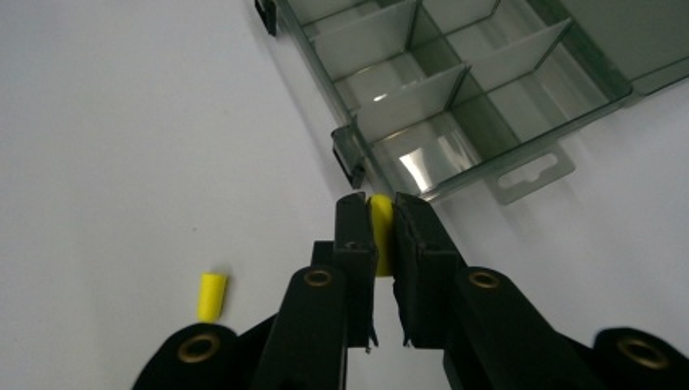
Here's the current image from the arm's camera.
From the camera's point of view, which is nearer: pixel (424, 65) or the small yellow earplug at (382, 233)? small yellow earplug at (382, 233)
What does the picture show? A black gripper holds a small yellow object near an open, clear divided box on a white surface, with another small yellow piece lying to the left.
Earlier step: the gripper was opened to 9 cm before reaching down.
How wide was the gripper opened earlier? 9 cm
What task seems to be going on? Putting small yellow pieces into a divided box
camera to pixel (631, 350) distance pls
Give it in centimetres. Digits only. 5.3
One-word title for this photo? Gripping
